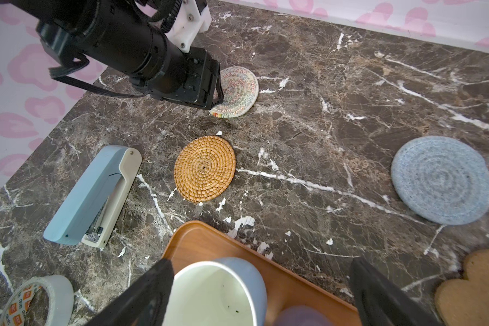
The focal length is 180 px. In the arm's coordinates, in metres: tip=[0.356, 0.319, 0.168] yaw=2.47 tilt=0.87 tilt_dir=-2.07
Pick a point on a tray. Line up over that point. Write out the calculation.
Tray: at (197, 243)
Spot straight below the gripper: (282, 253)
Gap right in the image ≈ -0.120 m
Gap up in the image ≈ 0.012 m
Image right, in the arm's axes = (cos(yaw), sin(yaw)) = (cos(2.47), sin(2.47)) = (-0.783, 0.622)
Image up, in the arm's axes = (-sin(yaw), cos(yaw)) = (-0.622, -0.783)
Move = gap right · image right + gap up · image up = -0.120 · (-0.783, 0.622) + 0.012 · (-0.622, -0.783) = (0.086, -0.084) m
New position = tip + move = (0.356, 0.319) + (0.086, -0.084) = (0.442, 0.235) m
Distance to move = √(0.086² + (-0.084)²) = 0.120 m
Already lined up (within 0.02 m)? 0.120 ≥ 0.02, so no
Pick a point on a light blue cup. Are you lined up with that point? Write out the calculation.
Light blue cup: at (218, 293)
Spot straight below the gripper: (282, 253)
Gap right in the image ≈ -0.079 m
Gap up in the image ≈ -0.041 m
Image right, in the arm's axes = (cos(yaw), sin(yaw)) = (cos(2.47), sin(2.47)) = (-0.783, 0.622)
Image up, in the arm's axes = (-sin(yaw), cos(yaw)) = (-0.622, -0.783)
Move = gap right · image right + gap up · image up = -0.079 · (-0.783, 0.622) + (-0.041) · (-0.622, -0.783) = (0.087, -0.017) m
New position = tip + move = (0.356, 0.319) + (0.087, -0.017) = (0.443, 0.302) m
Distance to move = √(0.087² + (-0.017)²) = 0.089 m
Lined up (within 0.02 m)? 0.089 ≥ 0.02, so no
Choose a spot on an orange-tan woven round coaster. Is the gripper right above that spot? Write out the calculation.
Orange-tan woven round coaster: at (206, 161)
Spot straight below the gripper: (282, 253)
Gap right in the image ≈ -0.117 m
Gap up in the image ≈ 0.128 m
Image right, in the arm's axes = (cos(yaw), sin(yaw)) = (cos(2.47), sin(2.47)) = (-0.783, 0.622)
Image up, in the arm's axes = (-sin(yaw), cos(yaw)) = (-0.622, -0.783)
Move = gap right · image right + gap up · image up = -0.117 · (-0.783, 0.622) + 0.128 · (-0.622, -0.783) = (0.012, -0.173) m
New position = tip + move = (0.356, 0.319) + (0.012, -0.173) = (0.368, 0.146) m
Distance to move = √(0.012² + (-0.173)²) = 0.173 m
Lined up (within 0.02 m)? 0.173 ≥ 0.02, so no
